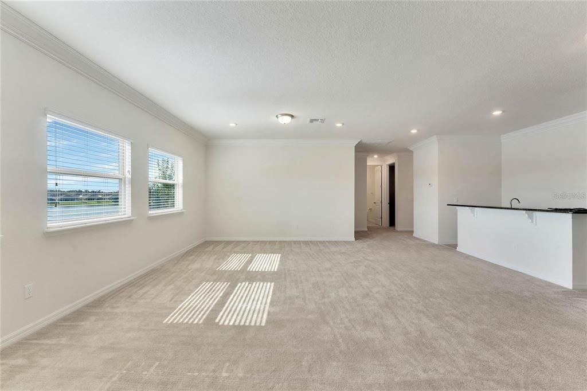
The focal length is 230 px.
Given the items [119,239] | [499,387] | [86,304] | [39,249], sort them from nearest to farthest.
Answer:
[499,387] < [39,249] < [86,304] < [119,239]

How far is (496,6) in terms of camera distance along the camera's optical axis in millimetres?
1729

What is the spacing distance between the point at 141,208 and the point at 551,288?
225 inches

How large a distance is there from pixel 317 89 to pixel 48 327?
3763 millimetres

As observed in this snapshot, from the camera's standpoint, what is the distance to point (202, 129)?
506 cm

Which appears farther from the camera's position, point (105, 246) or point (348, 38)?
point (105, 246)

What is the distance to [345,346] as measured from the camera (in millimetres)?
1821

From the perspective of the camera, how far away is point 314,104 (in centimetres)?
360

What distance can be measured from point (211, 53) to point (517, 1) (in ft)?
8.32

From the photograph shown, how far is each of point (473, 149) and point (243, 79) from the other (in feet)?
18.9

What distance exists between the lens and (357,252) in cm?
489

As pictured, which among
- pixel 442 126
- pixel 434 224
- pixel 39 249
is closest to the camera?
pixel 39 249

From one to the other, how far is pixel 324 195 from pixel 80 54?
5042 millimetres

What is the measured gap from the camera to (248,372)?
5.12 ft

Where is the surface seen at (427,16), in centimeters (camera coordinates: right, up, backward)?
(105, 141, -182)

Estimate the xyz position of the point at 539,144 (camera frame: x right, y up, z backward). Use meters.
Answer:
(5.16, 1.06, -4.86)

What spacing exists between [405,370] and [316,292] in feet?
4.50

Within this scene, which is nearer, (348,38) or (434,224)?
(348,38)

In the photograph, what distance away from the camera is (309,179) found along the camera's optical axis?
6137 millimetres

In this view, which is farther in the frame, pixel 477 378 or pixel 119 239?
pixel 119 239

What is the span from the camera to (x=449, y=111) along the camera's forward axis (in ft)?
12.9

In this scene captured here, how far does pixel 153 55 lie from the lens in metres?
2.35

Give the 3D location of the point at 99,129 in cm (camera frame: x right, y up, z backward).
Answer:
(-227, 77, -271)
